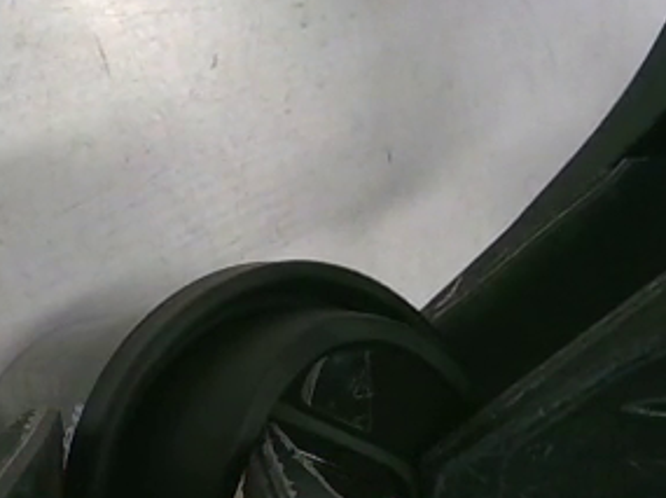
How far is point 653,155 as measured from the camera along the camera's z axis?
0.185 meters

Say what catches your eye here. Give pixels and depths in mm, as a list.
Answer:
- black lid [164, 466]: 134 mm

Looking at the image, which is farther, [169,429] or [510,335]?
[510,335]

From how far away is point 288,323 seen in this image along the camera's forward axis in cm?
14.8

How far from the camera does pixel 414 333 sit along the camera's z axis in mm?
163

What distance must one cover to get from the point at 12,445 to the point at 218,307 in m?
0.043

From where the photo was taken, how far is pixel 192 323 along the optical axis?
14.6cm

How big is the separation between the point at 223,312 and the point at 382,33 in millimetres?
175

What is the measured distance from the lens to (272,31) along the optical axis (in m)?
0.276

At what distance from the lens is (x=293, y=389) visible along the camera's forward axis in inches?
5.71

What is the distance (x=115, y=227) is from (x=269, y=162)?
0.055 metres

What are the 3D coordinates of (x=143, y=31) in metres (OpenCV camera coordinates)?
(-0.051, -0.058, 0.247)

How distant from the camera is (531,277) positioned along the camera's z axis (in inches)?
7.39

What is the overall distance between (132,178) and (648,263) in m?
0.127

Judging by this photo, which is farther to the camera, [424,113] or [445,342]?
[424,113]

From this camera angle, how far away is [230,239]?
26.2 centimetres

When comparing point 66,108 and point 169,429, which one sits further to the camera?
point 66,108

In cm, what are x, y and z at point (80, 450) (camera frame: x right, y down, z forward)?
(-3.8, 3.1, 13.6)
